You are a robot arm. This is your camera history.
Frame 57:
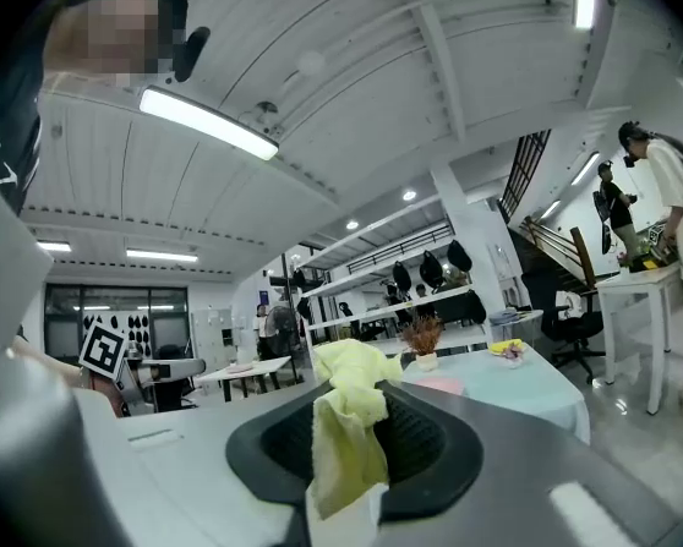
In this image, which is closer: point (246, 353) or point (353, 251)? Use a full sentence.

Comparing how far point (246, 353) and point (353, 251) are from the camera, the nearer is point (353, 251).

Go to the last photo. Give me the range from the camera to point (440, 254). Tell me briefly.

The z-distance from the camera to point (440, 254) is 1.64 meters.

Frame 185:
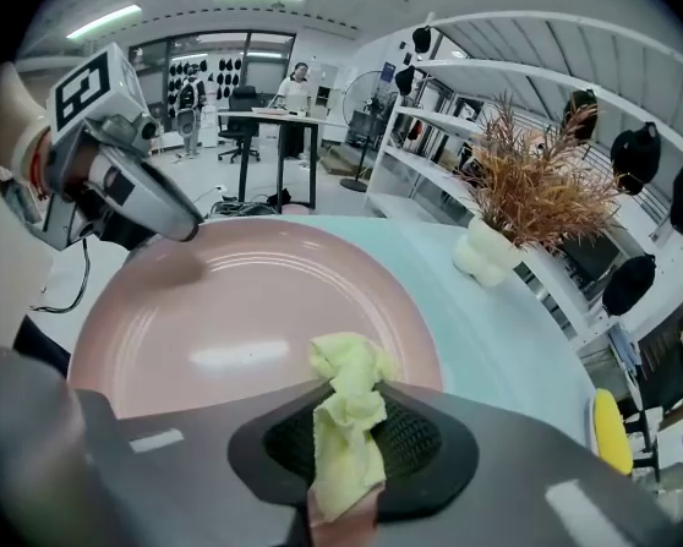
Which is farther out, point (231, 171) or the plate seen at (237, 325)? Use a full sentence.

Of point (231, 171) and the plate seen at (237, 325), the one with the larger depth is point (231, 171).

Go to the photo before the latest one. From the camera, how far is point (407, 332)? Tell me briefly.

Point (407, 332) appears at a camera distance of 0.83 meters.

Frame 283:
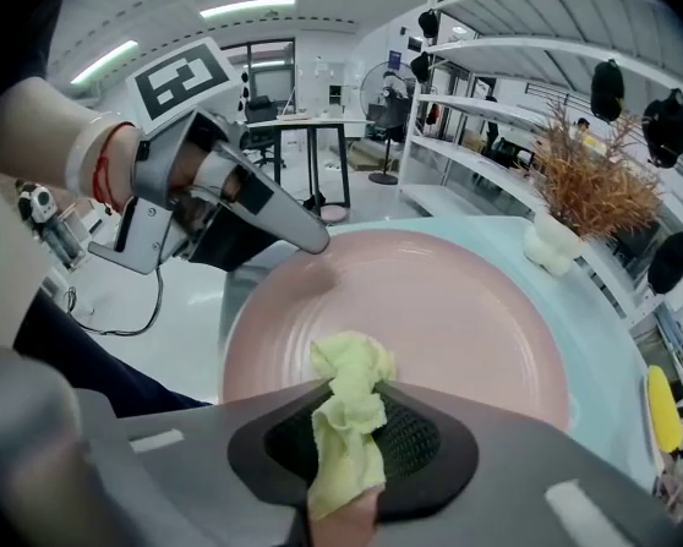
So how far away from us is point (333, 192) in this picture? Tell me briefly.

From the lens, point (333, 192) is about 1.91 meters away.

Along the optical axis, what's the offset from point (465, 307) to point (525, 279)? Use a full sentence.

Compared with point (465, 307), point (525, 279) is farther from the lens by 0.04 meters.

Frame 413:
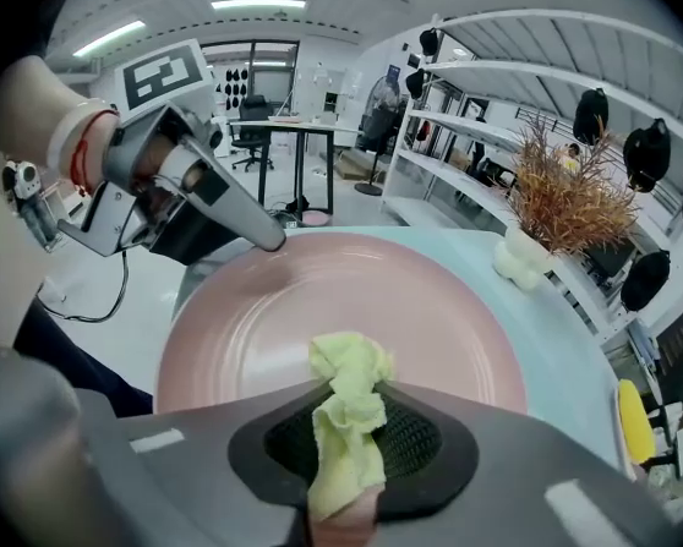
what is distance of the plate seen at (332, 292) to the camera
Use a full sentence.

From the lens, the plate seen at (332, 292) is about 0.16 meters away.

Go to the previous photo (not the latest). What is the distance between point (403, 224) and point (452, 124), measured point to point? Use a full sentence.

A straight line from point (403, 224) to point (452, 124) would be 5.64 meters long.

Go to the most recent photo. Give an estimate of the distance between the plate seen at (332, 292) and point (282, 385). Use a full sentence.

A straight line from the plate seen at (332, 292) to point (282, 385) would be 0.08 meters long.

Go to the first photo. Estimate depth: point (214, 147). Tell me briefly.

The depth of point (214, 147) is 1.47 meters.

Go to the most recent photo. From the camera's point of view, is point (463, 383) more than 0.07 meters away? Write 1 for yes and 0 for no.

1

